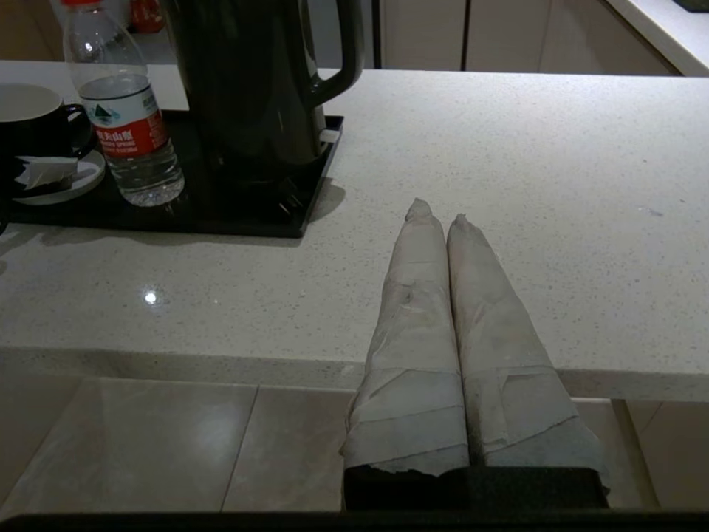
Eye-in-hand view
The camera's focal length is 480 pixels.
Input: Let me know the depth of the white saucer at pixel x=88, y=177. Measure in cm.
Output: 50.9 centimetres or so.
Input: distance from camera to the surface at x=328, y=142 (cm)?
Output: Approximately 54.5 centimetres.
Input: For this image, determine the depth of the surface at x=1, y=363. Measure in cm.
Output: It's about 38.4 centimetres away.
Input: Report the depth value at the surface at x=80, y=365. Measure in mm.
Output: The depth is 379 millimetres.
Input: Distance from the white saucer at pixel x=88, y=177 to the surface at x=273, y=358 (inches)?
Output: roughly 12.1 inches
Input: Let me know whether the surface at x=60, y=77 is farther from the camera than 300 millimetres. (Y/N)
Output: Y
